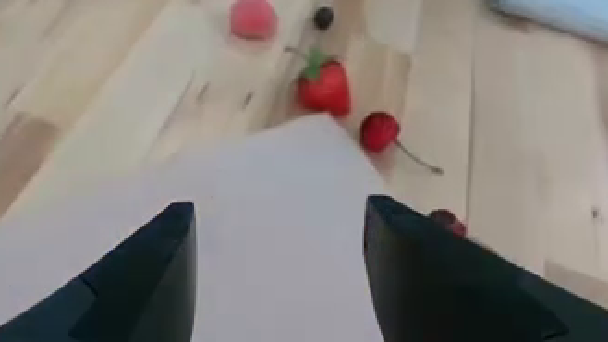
<question>teleop check: sideways distance from claw to the small dark bumpy berry @ 324,15 (centimetres)? Just the number. Use signs: + is right.</question>
<answer>6.2</answer>
<question>Would the gripper still be short of the small dark bumpy berry @ 324,15 after advancing 20 cm in the direction it points? Yes or no?</question>
<answer>Yes.</answer>
